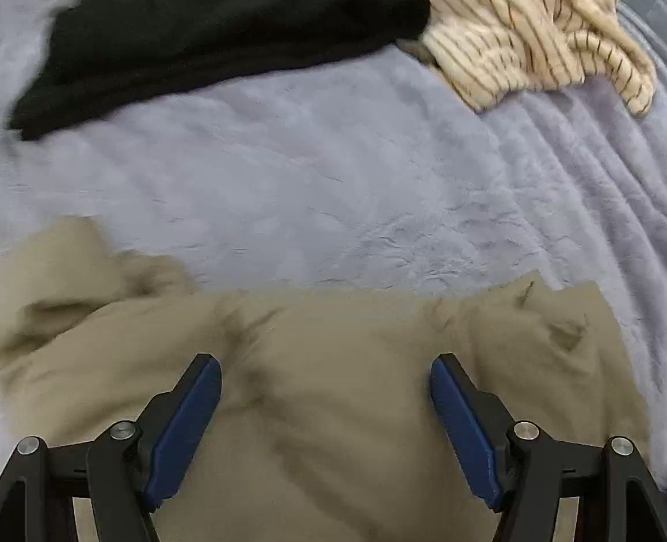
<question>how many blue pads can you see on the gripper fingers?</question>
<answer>There are two blue pads, one on each finger.</answer>
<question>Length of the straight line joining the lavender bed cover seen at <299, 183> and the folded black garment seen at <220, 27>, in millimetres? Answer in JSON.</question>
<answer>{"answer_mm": 227}</answer>
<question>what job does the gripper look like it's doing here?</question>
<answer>It looks like it's handling clothes or fabric laid out on a soft cover, maybe to fold or sort them.</answer>
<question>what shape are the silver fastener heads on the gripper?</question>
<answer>They're round.</answer>
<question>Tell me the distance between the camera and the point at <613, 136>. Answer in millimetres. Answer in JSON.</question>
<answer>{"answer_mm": 325}</answer>
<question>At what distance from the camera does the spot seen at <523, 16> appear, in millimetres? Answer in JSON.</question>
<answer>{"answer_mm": 318}</answer>
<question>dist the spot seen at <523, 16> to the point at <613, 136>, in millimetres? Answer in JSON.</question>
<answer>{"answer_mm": 191}</answer>
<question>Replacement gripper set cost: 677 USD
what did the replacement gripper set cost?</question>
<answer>The replacement gripper set cost 677 USD.</answer>
